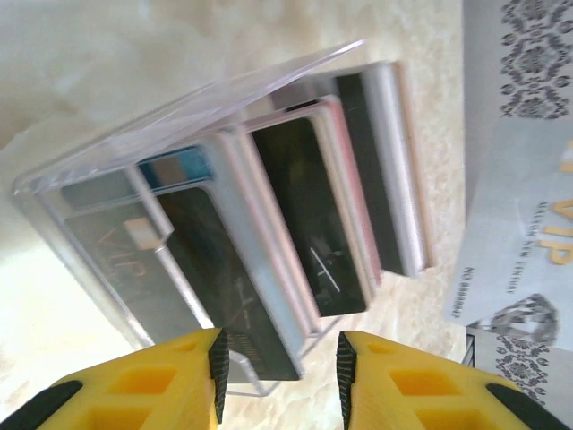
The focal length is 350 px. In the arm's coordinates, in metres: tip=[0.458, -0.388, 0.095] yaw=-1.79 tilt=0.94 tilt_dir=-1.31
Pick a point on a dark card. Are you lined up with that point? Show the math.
Dark card: pixel (287, 145)
Going straight down, the gripper lands at: (206, 318)
Offset right in the picture ≈ 0.017 m
Offset up in the picture ≈ 0.056 m
Picture right, in the arm's axes = (cos(yaw), sin(yaw)) = (cos(-1.79), sin(-1.79)) = (-0.217, -0.976)
Picture up, in the arm's axes = (-sin(yaw), cos(yaw)) = (0.976, -0.217)
Move = offset right * picture right + offset up * picture up = 0.017 * (-0.217, -0.976) + 0.056 * (0.976, -0.217) = (0.051, -0.029) m
Goal = tip + move = (0.458, -0.388) + (0.051, -0.029) = (0.509, -0.417) m
Length of the move = sqrt(0.051^2 + (-0.029)^2) = 0.059 m
Lined up (within 0.02 m)? 0.059 >= 0.02, so no
